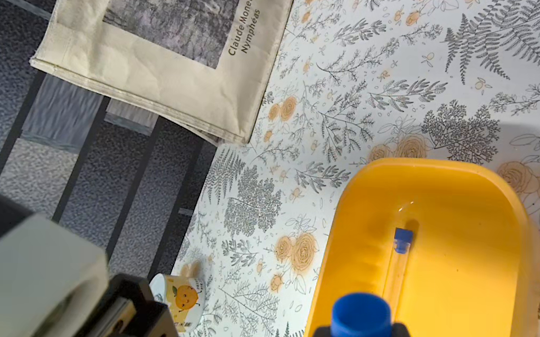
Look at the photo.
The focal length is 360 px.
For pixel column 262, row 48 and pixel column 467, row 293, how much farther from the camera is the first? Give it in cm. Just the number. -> 38.6
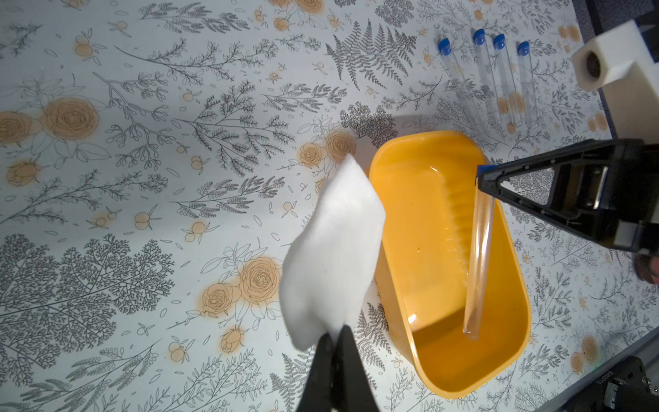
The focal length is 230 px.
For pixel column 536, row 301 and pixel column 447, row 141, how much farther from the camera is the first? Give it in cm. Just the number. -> 8.4
